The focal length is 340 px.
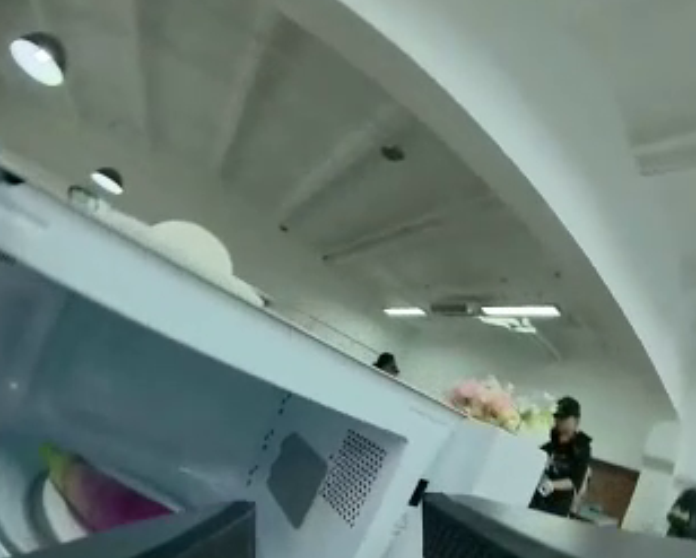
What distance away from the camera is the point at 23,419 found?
25.3 centimetres

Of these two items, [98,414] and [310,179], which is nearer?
[98,414]

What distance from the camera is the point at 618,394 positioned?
3675 millimetres

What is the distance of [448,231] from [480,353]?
2.463m

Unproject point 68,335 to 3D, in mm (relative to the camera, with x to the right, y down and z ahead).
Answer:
(-313, 55, 312)

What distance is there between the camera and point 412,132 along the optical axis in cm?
300.5

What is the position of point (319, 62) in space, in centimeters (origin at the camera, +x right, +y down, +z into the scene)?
(-22.5, -188.7, 276.0)

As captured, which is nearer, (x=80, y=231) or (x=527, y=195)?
(x=80, y=231)

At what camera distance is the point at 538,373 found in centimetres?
460.8

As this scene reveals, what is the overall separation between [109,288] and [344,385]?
0.137 m

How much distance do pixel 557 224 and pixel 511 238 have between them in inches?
76.92

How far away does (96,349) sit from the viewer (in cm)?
32.7

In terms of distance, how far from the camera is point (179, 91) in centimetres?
350.7

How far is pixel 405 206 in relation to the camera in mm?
3978

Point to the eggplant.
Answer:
[120,500]

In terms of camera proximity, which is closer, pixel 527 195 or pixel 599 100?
pixel 527 195

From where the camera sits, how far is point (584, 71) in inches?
70.15

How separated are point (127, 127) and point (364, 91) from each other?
3625 mm
